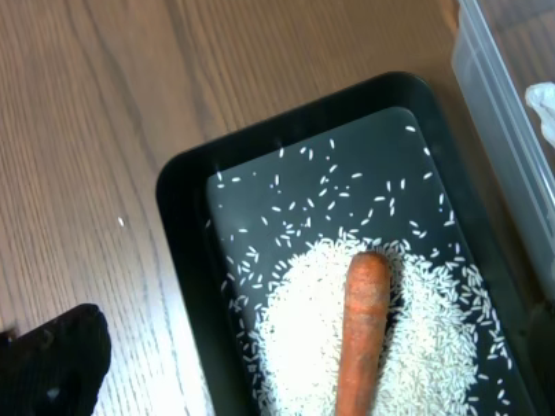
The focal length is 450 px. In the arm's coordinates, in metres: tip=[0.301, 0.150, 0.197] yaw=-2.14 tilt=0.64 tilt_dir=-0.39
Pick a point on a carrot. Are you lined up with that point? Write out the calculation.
Carrot: at (367, 290)
Spot straight below the gripper: (349, 275)
Error right in the image ≈ 0.011 m
Error up in the image ≈ -0.008 m
Image right, in the arm's axes = (cos(yaw), sin(yaw)) = (cos(-2.14), sin(-2.14)) = (-0.539, -0.842)
Image up, in the arm's axes = (-sin(yaw), cos(yaw)) = (0.842, -0.539)
Move = error right × image right + error up × image up = 0.011 × (-0.539, -0.842) + (-0.008) × (0.842, -0.539) = (-0.013, -0.005) m
New position = tip + move = (0.301, 0.150) + (-0.013, -0.005) = (0.288, 0.145) m
Distance to move = √((-0.013)² + (-0.005)²) = 0.014 m
Lined up (within 0.02 m)? 0.014 < 0.02, so yes
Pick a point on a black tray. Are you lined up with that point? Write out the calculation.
Black tray: at (210, 205)
Spot straight below the gripper: (349, 275)
Error right in the image ≈ -0.099 m
Error up in the image ≈ 0.046 m
Image right, in the arm's axes = (cos(yaw), sin(yaw)) = (cos(-2.14), sin(-2.14)) = (-0.539, -0.842)
Image up, in the arm's axes = (-sin(yaw), cos(yaw)) = (0.842, -0.539)
Move = error right × image right + error up × image up = -0.099 × (-0.539, -0.842) + 0.046 × (0.842, -0.539) = (0.092, 0.059) m
New position = tip + move = (0.301, 0.150) + (0.092, 0.059) = (0.393, 0.209) m
Distance to move = √(0.092² + 0.059²) = 0.109 m
Lined up (within 0.02 m)? 0.109 ≥ 0.02, so no
